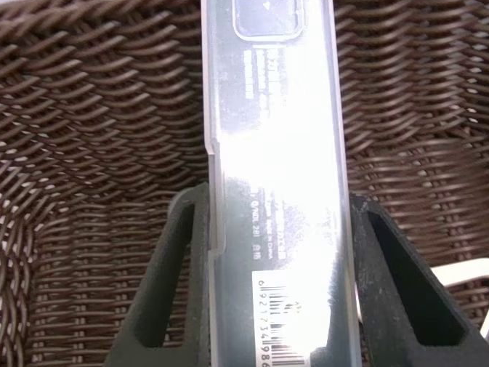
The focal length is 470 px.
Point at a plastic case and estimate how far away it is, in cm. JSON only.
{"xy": [286, 363], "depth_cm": 14.8}
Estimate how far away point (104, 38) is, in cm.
17.1
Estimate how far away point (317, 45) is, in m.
0.166
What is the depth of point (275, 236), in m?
0.155
